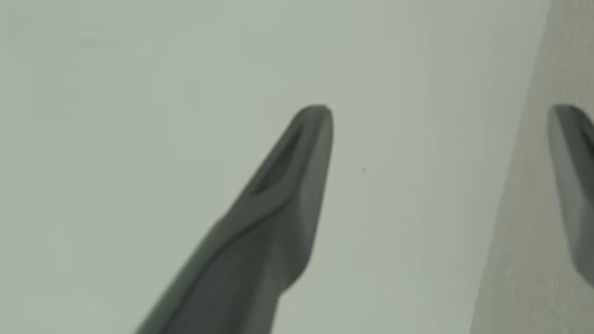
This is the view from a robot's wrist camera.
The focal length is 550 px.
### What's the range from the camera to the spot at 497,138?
approx. 29.3 inches

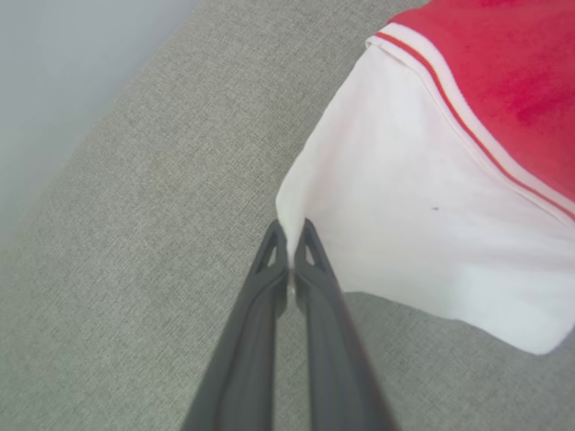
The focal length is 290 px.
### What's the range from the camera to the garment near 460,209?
approx. 5.4 inches

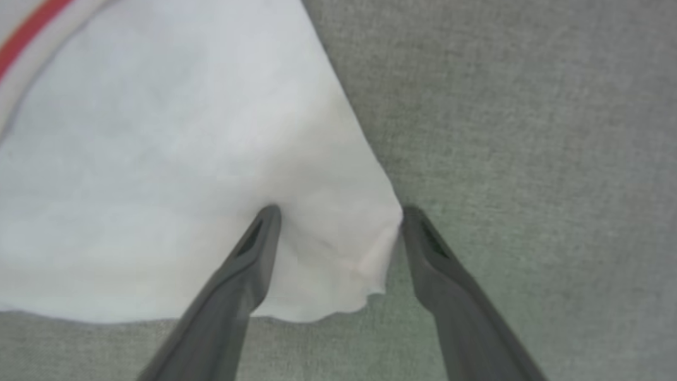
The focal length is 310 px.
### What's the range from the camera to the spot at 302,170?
approx. 3.7 inches

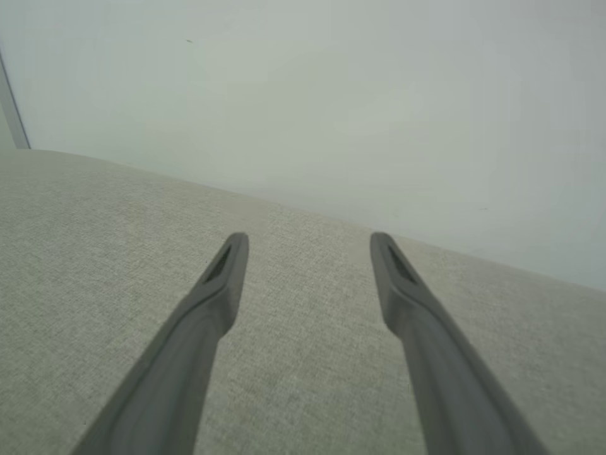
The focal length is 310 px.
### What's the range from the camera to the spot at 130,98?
approx. 24.0 inches

